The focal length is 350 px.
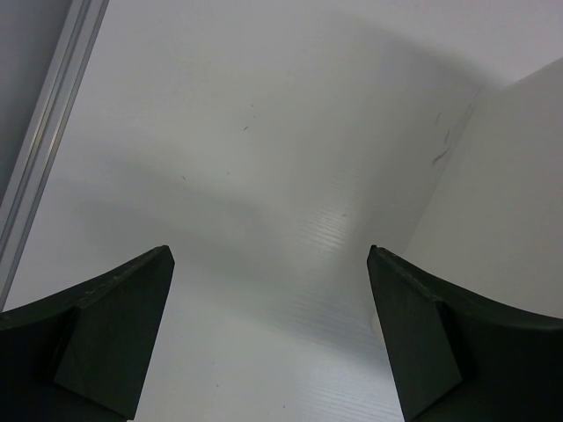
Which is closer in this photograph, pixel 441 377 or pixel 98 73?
pixel 441 377

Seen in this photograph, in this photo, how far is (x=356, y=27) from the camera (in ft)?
1.09

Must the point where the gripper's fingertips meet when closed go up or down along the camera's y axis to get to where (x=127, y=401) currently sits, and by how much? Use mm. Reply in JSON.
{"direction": "down", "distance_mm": 41}

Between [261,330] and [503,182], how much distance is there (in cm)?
23.5

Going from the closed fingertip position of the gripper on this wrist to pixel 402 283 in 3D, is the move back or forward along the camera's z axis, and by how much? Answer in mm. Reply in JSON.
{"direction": "back", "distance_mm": 43}

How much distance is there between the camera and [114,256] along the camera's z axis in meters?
0.32

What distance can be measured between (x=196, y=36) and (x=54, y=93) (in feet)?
0.47

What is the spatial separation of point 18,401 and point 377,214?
302 millimetres

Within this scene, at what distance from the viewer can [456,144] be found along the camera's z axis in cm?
33.5

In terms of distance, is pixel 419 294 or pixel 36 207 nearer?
pixel 419 294

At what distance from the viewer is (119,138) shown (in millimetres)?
321

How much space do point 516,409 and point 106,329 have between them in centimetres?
9.7

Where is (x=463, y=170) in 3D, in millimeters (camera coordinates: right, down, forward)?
(158, -37, 304)

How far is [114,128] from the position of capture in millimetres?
321

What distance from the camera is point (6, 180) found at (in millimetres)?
324

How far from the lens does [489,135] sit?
0.29 metres

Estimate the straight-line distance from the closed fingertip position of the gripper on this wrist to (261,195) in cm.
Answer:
18.1

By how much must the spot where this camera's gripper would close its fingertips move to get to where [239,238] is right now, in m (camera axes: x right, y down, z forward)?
(-0.036, 0.007, 0.175)

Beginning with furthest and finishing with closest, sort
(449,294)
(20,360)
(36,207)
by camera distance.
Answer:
(36,207)
(449,294)
(20,360)

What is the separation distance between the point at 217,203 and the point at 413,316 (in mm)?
250

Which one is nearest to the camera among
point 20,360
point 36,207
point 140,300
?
point 20,360

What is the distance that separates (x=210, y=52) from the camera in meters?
0.33

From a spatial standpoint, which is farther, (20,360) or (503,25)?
(503,25)

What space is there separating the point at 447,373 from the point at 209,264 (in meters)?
0.27

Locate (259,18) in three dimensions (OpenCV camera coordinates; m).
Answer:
(-0.024, -0.184, 0.328)

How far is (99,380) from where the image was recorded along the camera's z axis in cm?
9.2

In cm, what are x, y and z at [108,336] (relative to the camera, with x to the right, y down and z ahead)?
(-5.0, 3.5, 9.6)
